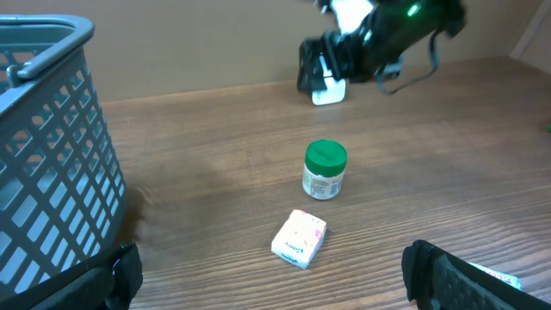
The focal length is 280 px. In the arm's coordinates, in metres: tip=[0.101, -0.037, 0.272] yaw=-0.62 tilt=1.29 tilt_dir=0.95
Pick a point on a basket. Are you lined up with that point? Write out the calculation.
Basket: pixel (52, 155)
Spot straight below the gripper: below the image
Offset right in the image: about -0.211 m
Offset up in the image: about 0.144 m
Image right, in the arm's axes = (cos(yaw), sin(yaw)) = (cos(-0.62), sin(-0.62)) = (0.814, -0.581)
Image up, in the arm's axes = (-sin(yaw), cos(yaw)) = (0.581, 0.814)
Move = offset right * image right + offset up * image up = -0.211 * (0.814, -0.581) + 0.144 * (0.581, 0.814) = (-0.088, 0.240) m
Target = tip + move = (0.101, -0.037) + (-0.088, 0.240) = (0.013, 0.203) m
Length of the move = sqrt((-0.088)^2 + 0.240^2) = 0.256 m
Lined up (within 0.02 m)? 0.256 >= 0.02, so no
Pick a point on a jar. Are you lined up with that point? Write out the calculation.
Jar: pixel (325, 169)
Spot straight below the gripper: below the image
Offset right in the image: about 0.075 m
Offset up in the image: about 0.259 m
Image right, in the arm's axes = (cos(yaw), sin(yaw)) = (cos(-0.62), sin(-0.62)) = (0.814, -0.581)
Image up, in the arm's axes = (-sin(yaw), cos(yaw)) = (0.581, 0.814)
Move = offset right * image right + offset up * image up = 0.075 * (0.814, -0.581) + 0.259 * (0.581, 0.814) = (0.212, 0.167) m
Target = tip + move = (0.101, -0.037) + (0.212, 0.167) = (0.313, 0.130) m
Length of the move = sqrt(0.212^2 + 0.167^2) = 0.270 m
Lined up (within 0.02 m)? 0.270 >= 0.02, so no
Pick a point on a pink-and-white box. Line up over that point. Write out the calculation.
Pink-and-white box: pixel (300, 238)
Spot straight below the gripper: below the image
Offset right in the image: about 0.035 m
Offset up in the image: about 0.168 m
Image right, in the arm's axes = (cos(yaw), sin(yaw)) = (cos(-0.62), sin(-0.62)) = (0.814, -0.581)
Image up, in the arm's axes = (-sin(yaw), cos(yaw)) = (0.581, 0.814)
Move = offset right * image right + offset up * image up = 0.035 * (0.814, -0.581) + 0.168 * (0.581, 0.814) = (0.126, 0.116) m
Target = tip + move = (0.101, -0.037) + (0.126, 0.116) = (0.227, 0.079) m
Length of the move = sqrt(0.126^2 + 0.116^2) = 0.171 m
Lined up already (within 0.02 m)? 0.171 >= 0.02, so no
